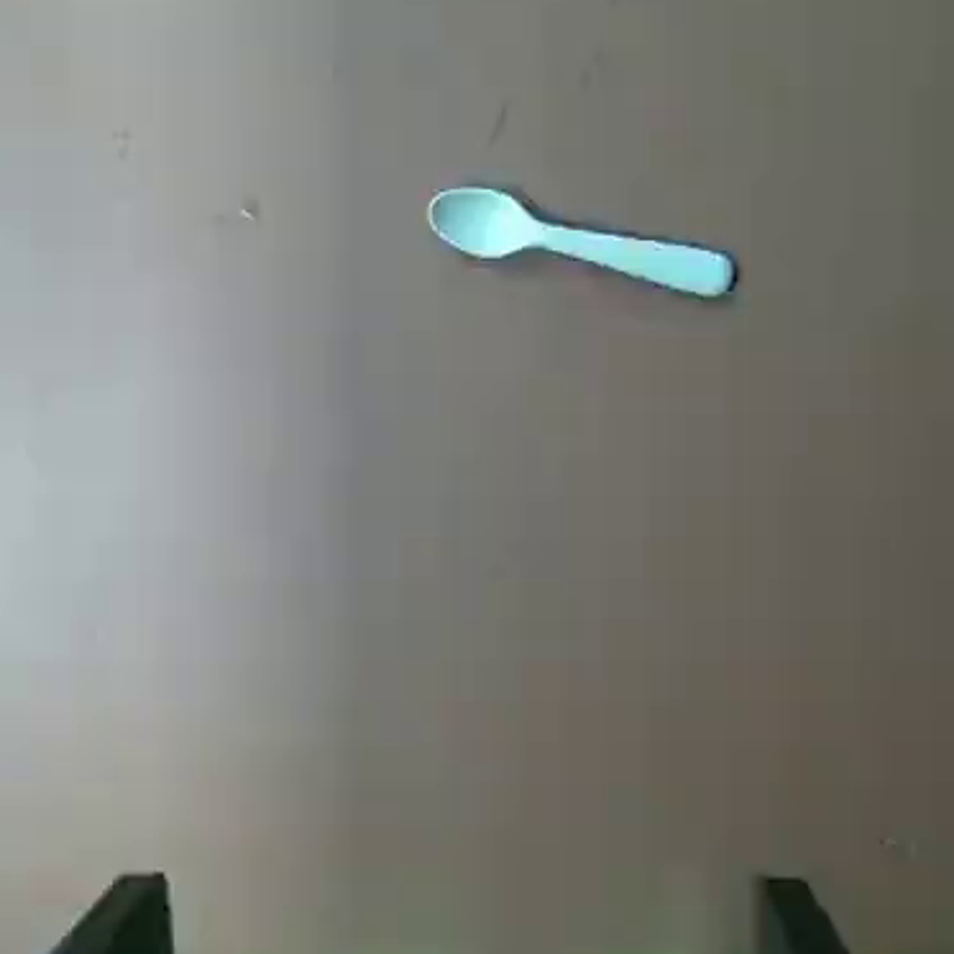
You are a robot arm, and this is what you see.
Measure how far the spoon at [484, 223] is from the gripper's fingertips. (in millimeters) Roughly is fine. Answer in JSON. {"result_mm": 415}
